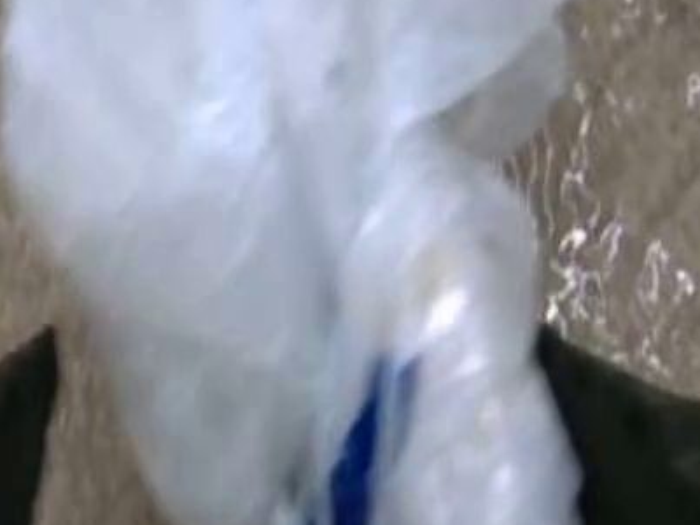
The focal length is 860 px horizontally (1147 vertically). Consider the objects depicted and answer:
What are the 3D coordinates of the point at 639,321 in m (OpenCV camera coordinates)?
(0.044, 0.007, 0.140)

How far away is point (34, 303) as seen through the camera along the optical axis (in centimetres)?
13.2

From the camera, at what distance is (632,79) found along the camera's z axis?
0.142 m

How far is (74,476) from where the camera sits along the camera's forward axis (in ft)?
0.430

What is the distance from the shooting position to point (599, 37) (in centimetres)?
14.2

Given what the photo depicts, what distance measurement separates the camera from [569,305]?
0.459 feet

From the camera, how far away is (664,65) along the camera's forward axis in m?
0.143

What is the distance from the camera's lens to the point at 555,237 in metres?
0.140

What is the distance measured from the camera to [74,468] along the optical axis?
13.1 cm

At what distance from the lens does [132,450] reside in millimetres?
132
